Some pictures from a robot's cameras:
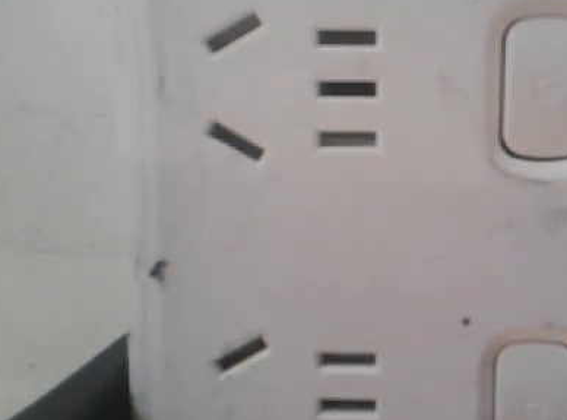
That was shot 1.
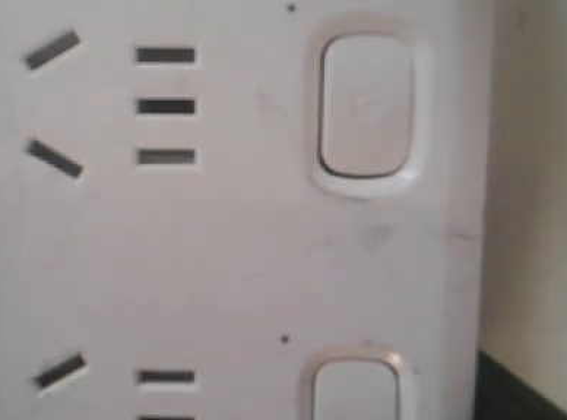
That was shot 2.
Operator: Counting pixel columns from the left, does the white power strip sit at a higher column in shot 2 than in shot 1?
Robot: No.
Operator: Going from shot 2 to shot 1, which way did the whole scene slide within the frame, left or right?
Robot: Right.
